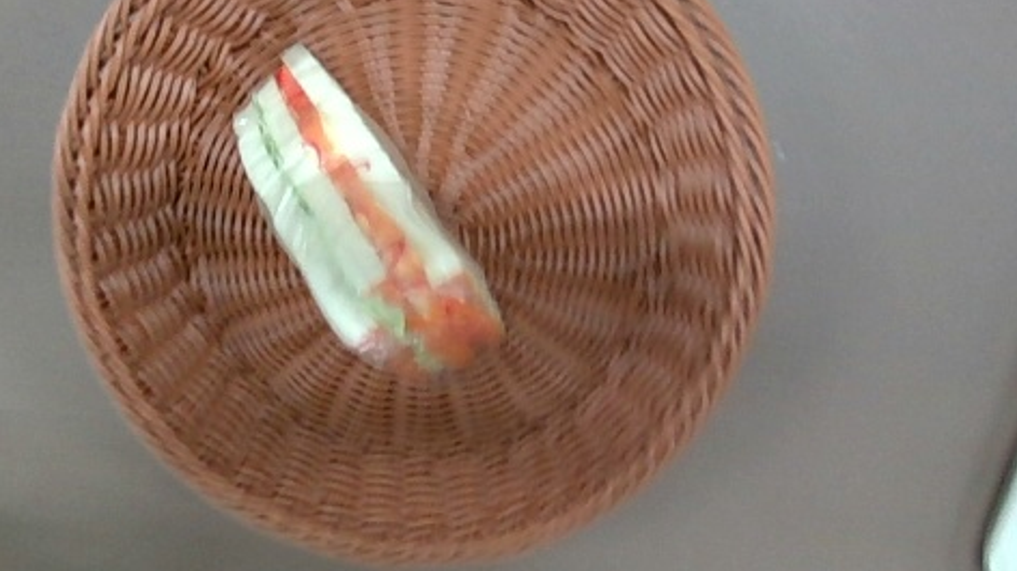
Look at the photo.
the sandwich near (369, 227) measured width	0.053 m
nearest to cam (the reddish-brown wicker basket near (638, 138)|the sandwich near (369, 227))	The sandwich
